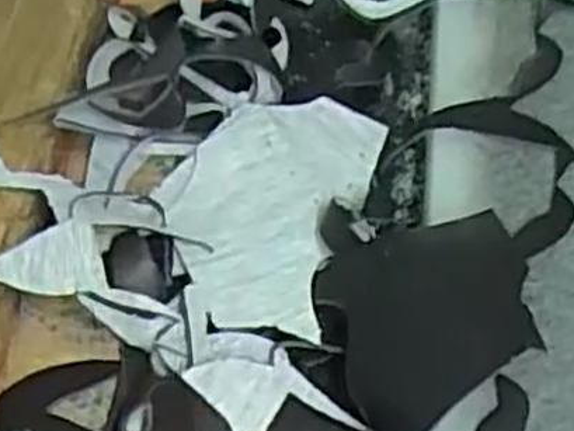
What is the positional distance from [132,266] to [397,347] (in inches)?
5.23

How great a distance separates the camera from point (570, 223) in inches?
19.10

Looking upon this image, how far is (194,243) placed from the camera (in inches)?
19.06

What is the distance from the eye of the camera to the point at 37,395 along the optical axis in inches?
17.23

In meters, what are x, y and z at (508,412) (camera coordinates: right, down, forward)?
(0.098, 0.087, 0.422)

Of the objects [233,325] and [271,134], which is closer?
[233,325]

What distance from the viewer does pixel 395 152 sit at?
1.795 feet

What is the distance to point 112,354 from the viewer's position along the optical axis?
0.45 metres

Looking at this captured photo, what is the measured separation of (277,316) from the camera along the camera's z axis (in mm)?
464

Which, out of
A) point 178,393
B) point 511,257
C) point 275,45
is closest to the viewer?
point 178,393

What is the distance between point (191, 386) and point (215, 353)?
0.02 m

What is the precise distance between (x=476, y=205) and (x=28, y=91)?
0.23 m

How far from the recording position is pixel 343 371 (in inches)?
18.18

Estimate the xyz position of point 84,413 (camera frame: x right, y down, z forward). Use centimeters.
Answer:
(-9.1, 8.9, 43.6)

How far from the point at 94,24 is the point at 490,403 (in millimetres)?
302

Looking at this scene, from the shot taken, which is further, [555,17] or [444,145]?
[555,17]

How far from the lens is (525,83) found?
1.781 ft

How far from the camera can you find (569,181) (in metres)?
0.50

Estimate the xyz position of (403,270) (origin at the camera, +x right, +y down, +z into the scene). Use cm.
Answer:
(5.7, 2.7, 47.0)

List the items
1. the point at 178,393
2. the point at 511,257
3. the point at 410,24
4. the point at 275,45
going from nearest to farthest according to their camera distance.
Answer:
1. the point at 178,393
2. the point at 511,257
3. the point at 275,45
4. the point at 410,24

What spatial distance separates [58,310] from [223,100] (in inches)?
5.85

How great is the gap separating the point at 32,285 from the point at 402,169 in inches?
8.70

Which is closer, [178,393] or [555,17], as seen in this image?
[178,393]
